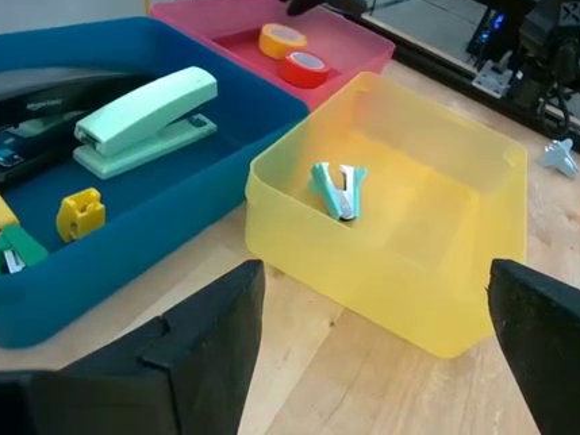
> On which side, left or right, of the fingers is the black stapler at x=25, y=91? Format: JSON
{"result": "left"}
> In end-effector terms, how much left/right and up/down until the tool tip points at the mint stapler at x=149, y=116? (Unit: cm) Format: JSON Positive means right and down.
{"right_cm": -14.5, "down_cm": -0.2}
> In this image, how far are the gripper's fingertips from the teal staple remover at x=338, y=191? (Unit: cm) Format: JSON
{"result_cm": 25.2}
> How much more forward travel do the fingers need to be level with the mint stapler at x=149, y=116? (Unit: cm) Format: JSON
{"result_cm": 22.4}
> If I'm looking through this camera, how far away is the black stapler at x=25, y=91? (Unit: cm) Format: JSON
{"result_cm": 27.1}
